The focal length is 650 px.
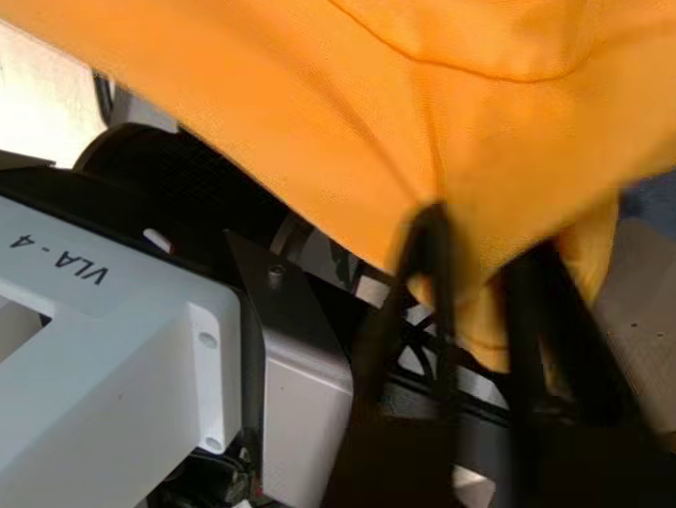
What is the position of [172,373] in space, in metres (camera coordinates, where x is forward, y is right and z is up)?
(0.357, -0.087, -0.064)

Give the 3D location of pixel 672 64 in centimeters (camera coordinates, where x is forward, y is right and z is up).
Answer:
(10.7, 5.9, 3.4)

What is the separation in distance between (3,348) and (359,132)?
31.9 cm

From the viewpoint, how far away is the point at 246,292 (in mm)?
359

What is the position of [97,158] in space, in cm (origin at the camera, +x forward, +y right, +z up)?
(47.3, -16.6, 6.7)

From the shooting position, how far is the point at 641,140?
110 mm

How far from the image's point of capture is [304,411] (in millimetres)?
345

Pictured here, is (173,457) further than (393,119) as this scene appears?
Yes

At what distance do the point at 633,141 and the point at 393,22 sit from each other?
0.198ft

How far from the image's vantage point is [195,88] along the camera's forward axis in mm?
172

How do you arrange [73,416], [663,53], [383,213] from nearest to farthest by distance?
1. [663,53]
2. [383,213]
3. [73,416]

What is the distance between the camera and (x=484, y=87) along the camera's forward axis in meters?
0.134

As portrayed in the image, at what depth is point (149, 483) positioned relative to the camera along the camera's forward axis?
0.381 meters

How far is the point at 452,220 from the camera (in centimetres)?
13.3

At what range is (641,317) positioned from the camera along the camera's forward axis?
901 mm

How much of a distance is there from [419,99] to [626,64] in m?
0.046

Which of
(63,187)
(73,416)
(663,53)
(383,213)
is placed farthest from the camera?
(63,187)

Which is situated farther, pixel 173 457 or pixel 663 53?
pixel 173 457

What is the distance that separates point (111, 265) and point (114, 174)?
11.0 centimetres

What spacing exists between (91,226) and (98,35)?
0.725 feet

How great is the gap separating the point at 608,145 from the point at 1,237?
35.1 cm

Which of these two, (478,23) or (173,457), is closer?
(478,23)

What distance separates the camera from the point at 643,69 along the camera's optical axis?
0.361 feet
